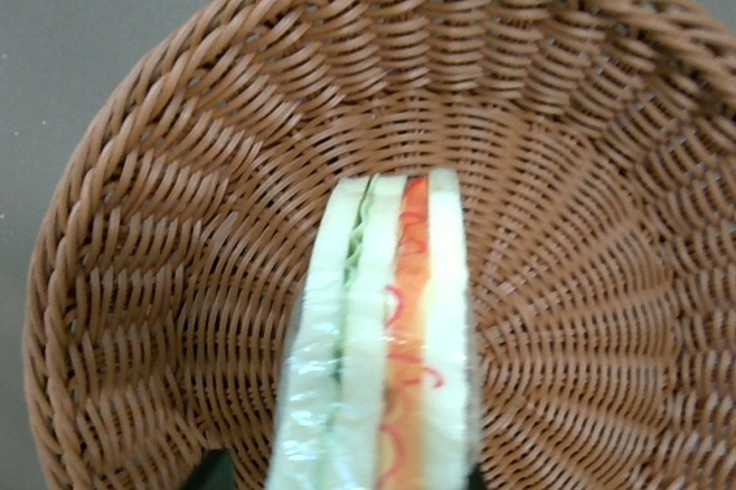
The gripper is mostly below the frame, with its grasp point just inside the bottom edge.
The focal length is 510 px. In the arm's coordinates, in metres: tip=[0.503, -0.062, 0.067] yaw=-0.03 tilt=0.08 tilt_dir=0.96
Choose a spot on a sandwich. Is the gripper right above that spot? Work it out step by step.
Sandwich: at (379, 417)
Spot straight below the gripper: (344, 468)
Gap right in the picture: about 0.010 m
Gap up in the picture: about 0.024 m
Picture right, in the arm's axes = (cos(yaw), sin(yaw)) = (cos(-0.03), sin(-0.03)) = (1.000, -0.030)
Picture up, in the arm's axes = (-sin(yaw), cos(yaw)) = (0.030, 1.000)
Move = gap right * picture right + gap up * picture up = 0.010 * (1.000, -0.030) + 0.024 * (0.030, 1.000) = (0.011, 0.024) m
New position = tip + move = (0.503, -0.062) + (0.011, 0.024) = (0.514, -0.038) m
Distance to move = sqrt(0.011^2 + 0.024^2) = 0.026 m
Lined up (within 0.02 m)? 0.026 >= 0.02, so no
